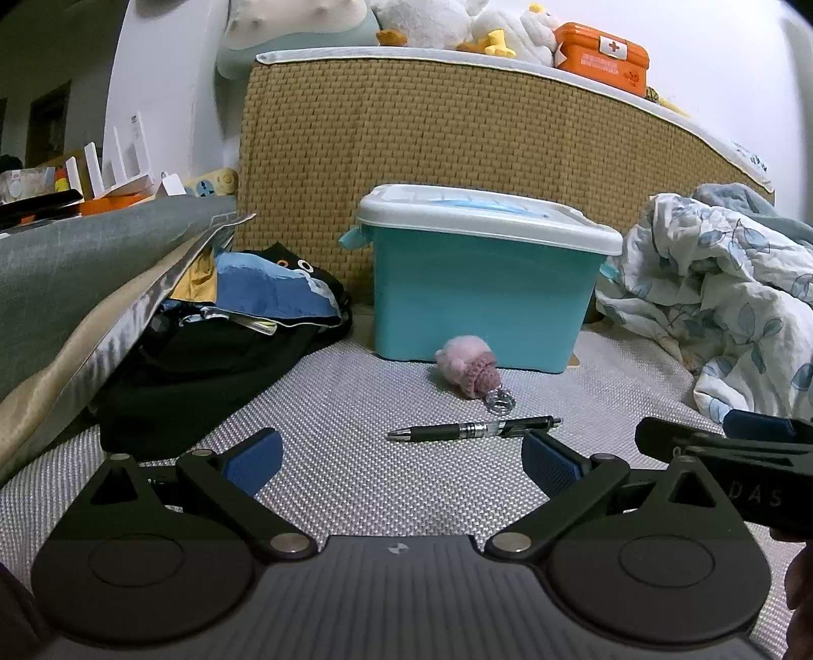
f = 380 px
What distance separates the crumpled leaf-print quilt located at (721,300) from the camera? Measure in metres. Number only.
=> 0.328
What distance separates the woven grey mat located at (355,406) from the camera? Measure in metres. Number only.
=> 0.316
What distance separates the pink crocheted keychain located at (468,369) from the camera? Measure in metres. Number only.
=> 0.325
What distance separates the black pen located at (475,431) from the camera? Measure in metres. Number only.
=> 0.278
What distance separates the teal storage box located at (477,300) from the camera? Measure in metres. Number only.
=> 0.360
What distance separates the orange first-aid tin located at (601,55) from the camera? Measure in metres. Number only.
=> 0.490
